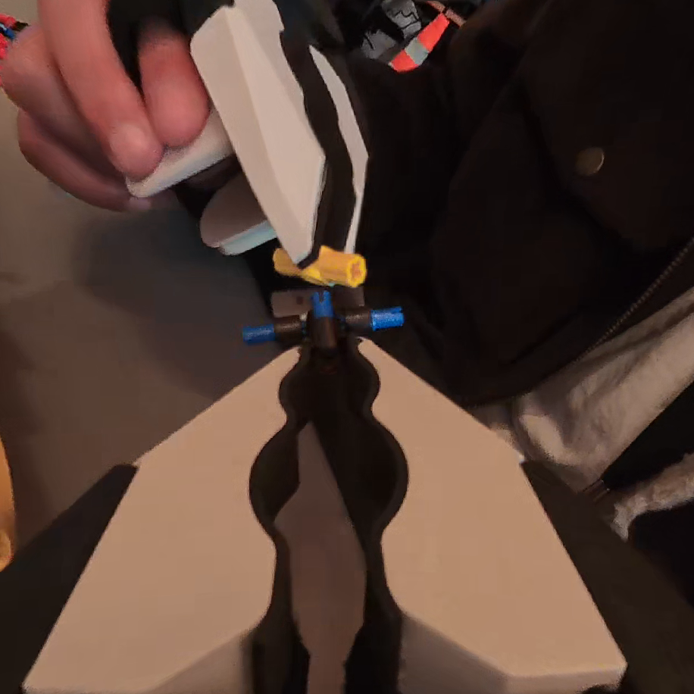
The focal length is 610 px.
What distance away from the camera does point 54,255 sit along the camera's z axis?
283 mm

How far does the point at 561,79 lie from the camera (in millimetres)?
337

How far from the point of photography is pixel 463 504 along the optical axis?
8.6cm

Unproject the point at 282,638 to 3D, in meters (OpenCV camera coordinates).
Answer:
(-0.008, 0.035, 0.070)

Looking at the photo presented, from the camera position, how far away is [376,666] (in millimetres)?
208

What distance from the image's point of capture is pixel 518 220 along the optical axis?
13.96 inches

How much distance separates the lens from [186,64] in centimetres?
16.9

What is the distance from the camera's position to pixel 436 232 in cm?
39.3

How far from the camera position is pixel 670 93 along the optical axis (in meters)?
0.305

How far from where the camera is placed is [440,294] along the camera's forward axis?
0.387 metres

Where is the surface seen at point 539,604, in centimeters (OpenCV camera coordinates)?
(2.3, 3.1, 7.1)
